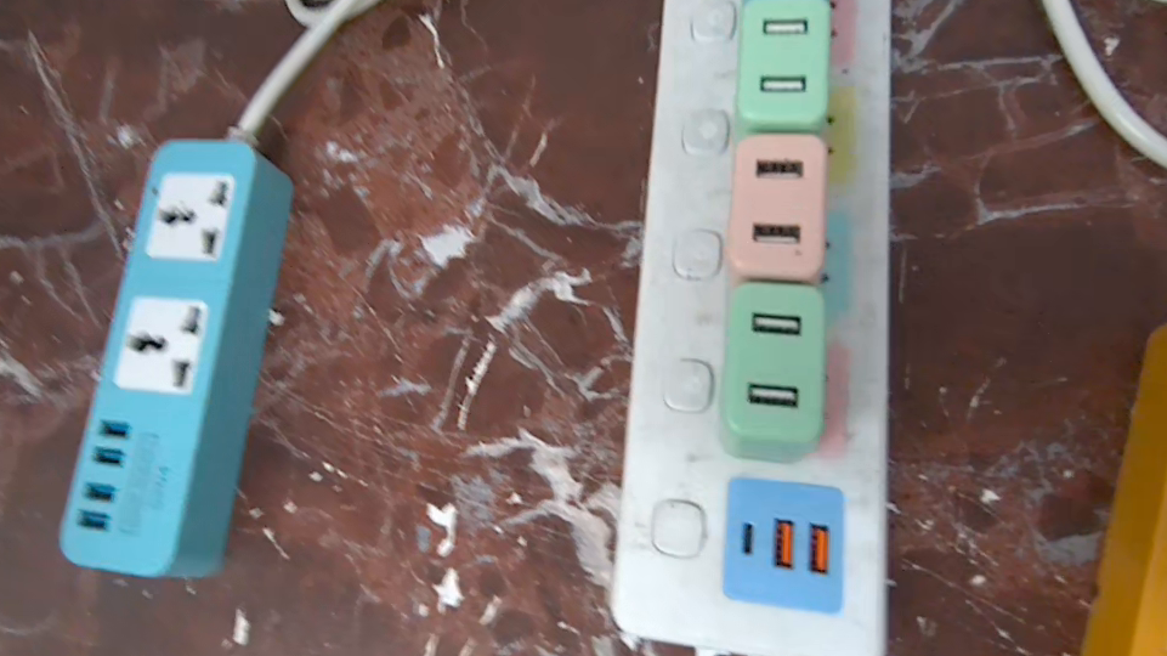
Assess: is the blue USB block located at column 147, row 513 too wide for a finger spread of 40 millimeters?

yes

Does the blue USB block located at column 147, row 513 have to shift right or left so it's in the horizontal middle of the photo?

right

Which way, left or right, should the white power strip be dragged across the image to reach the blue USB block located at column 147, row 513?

left

